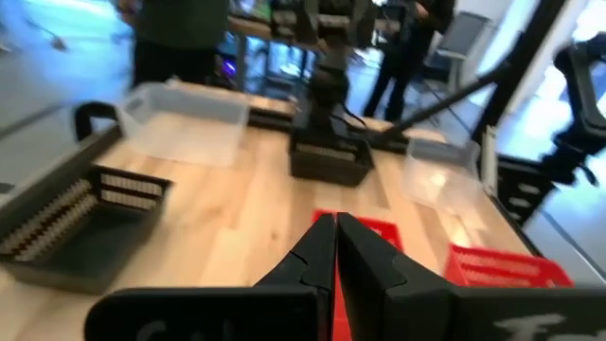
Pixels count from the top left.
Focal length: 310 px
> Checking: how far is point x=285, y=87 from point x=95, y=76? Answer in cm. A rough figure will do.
~180 centimetres.
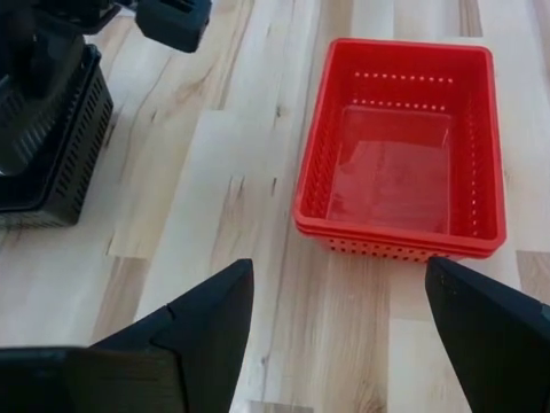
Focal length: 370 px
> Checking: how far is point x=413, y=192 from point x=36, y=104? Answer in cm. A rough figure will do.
~26 centimetres.
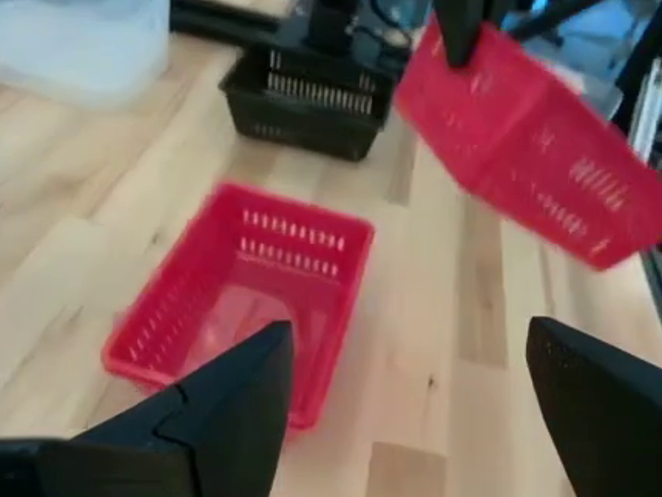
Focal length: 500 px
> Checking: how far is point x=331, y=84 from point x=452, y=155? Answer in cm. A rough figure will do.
~36 centimetres.
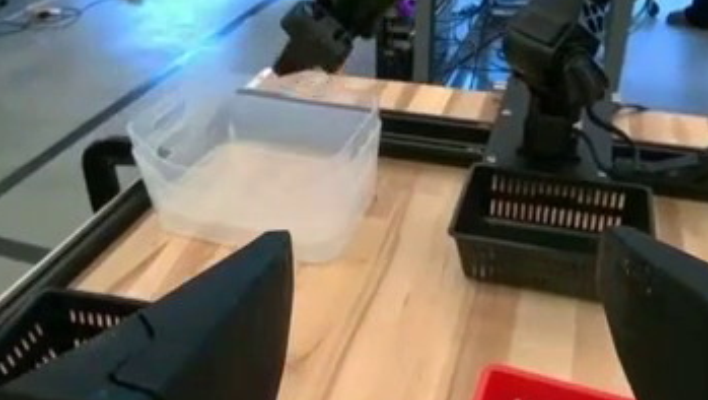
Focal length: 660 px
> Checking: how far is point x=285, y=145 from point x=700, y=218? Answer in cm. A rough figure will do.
~42 centimetres.
